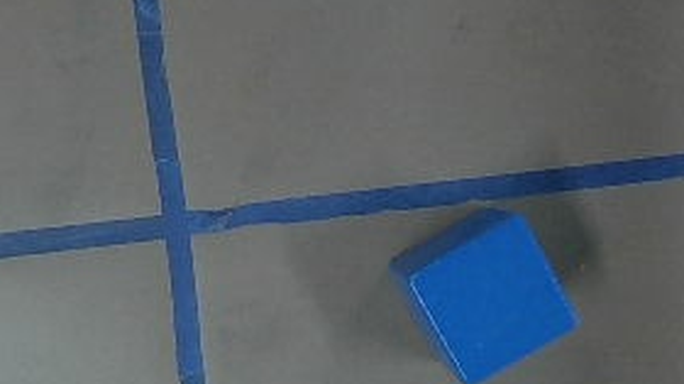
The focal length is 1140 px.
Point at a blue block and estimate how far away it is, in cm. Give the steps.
Position in the image: (484, 294)
Edge pixels: (450, 230), (520, 359)
Size in the image = √((520 − 450)² + (359 − 230)²) = 147 px
Real size ≈ 5.6 cm
Depth = focal length × real size ÷ size in the image = 1140 × 5.6 ÷ 147 = 43.4 cm
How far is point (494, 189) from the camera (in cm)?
46.7
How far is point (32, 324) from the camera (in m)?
0.46
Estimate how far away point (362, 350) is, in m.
0.47
